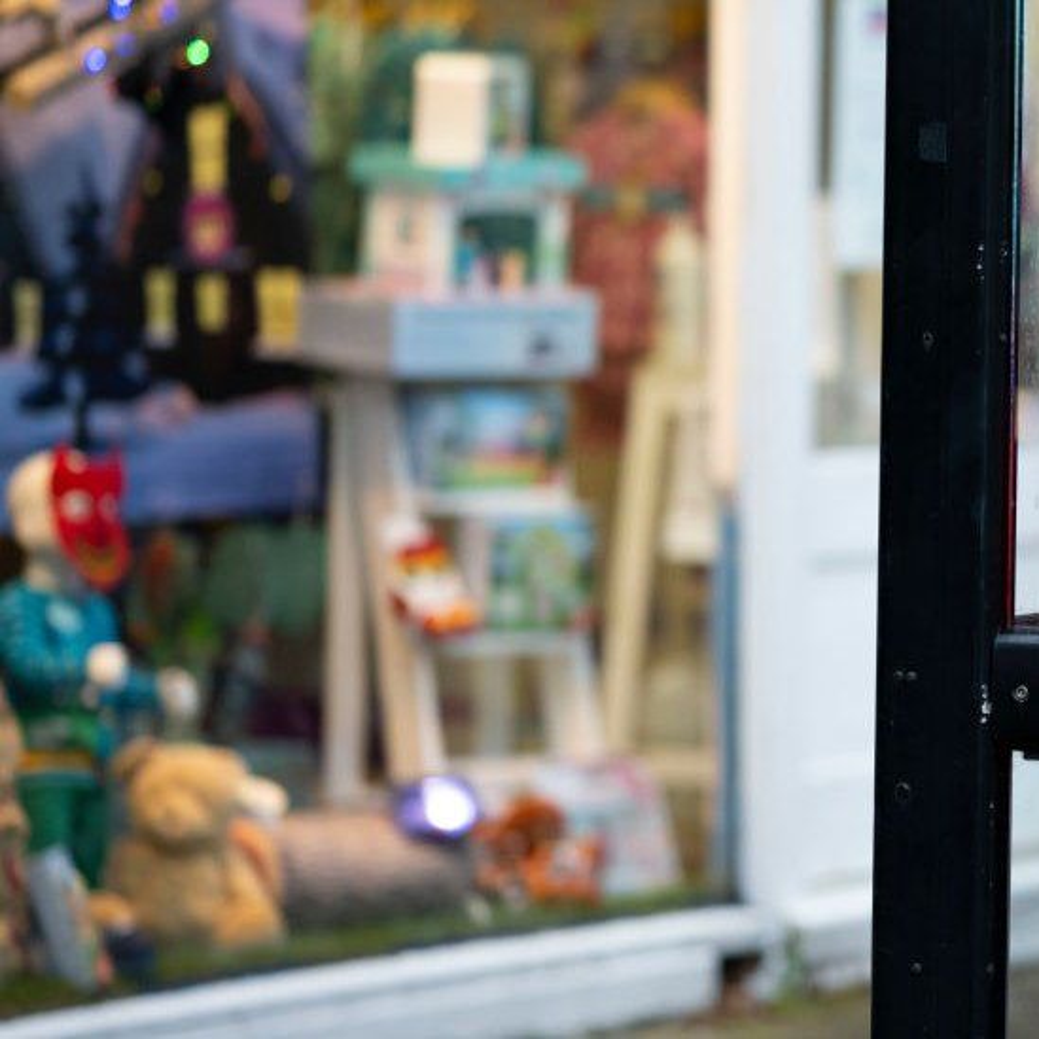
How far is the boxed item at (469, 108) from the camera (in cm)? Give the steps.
Opposite edges: (411, 108), (530, 108)
Physical span ≈ 23.4 cm
Span in pixels = 530 - 411 = 119 px
Focal length ≈ 5310 px
Depth = focal length · physical span / span in pixels = 5310 · 23.4 / 119 = 1044.2 cm
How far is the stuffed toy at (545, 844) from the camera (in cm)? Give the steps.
Opposite edges: (474, 849), (604, 849)
Physical span ≈ 26.2 cm
Span in pixels = 604 - 474 = 130 px
Depth = focal length · physical span / span in pixels = 5310 · 26.2 / 130 = 1070.2 cm
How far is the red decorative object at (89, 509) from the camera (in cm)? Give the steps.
Opposite edges: (84, 450), (95, 588)
Physical span ≈ 24.2 cm
Span in pixels = √((95 - 84)² + (588 - 450)²) = 138 px
Depth = focal length · physical span / span in pixels = 5310 · 24.2 / 138 = 931.2 cm
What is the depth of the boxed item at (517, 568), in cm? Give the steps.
Opposite edges: (457, 545), (593, 545)
Physical span ≈ 27.7 cm
Span in pixels = 593 - 457 = 136 px
Depth = focal length · physical span / span in pixels = 5310 · 27.7 / 136 = 1081.5 cm
